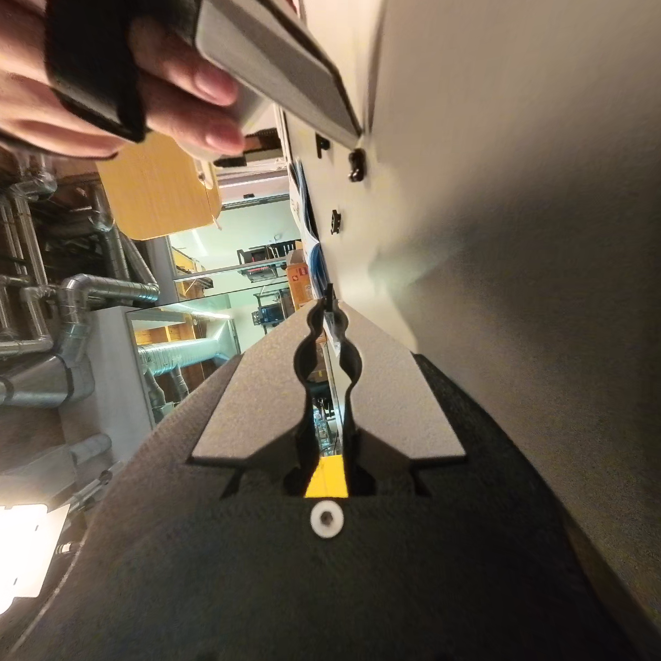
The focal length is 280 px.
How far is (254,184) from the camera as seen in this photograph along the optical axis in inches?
160.30

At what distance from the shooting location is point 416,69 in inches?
3.03

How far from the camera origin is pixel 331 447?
4830 mm

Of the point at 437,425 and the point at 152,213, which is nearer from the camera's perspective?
the point at 437,425

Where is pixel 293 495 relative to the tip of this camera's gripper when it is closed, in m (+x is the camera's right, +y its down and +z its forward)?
(-0.021, 0.110, 0.007)

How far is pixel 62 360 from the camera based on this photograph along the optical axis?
7.743ft

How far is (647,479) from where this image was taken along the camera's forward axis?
0.04 m

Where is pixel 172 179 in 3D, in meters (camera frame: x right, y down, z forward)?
(-0.302, -0.289, 0.531)

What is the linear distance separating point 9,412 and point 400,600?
11.102 feet

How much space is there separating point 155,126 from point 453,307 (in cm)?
13.2

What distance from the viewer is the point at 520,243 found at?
55mm

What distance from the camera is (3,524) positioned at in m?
0.67

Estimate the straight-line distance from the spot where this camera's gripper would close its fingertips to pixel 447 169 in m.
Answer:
0.09

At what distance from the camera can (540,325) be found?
0.05 meters

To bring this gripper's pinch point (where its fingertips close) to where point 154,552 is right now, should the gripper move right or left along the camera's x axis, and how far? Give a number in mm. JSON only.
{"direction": "left", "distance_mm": 29}

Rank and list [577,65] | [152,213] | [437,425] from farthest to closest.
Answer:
1. [152,213]
2. [437,425]
3. [577,65]

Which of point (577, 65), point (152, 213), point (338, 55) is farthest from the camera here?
point (152, 213)

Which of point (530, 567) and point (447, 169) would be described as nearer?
point (530, 567)

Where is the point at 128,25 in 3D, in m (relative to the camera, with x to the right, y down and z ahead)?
(-0.061, -0.092, 0.083)

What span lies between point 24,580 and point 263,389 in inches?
40.66

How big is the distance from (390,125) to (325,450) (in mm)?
5236

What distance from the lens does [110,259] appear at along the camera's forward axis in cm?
317.7

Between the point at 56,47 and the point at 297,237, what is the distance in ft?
17.05

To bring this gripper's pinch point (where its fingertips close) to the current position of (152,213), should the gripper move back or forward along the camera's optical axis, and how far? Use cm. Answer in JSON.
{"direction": "forward", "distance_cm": 40.1}

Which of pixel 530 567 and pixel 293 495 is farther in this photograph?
pixel 293 495

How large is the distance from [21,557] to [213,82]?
108.9 centimetres

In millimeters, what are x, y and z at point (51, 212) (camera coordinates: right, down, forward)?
(-2824, -1191, 2810)
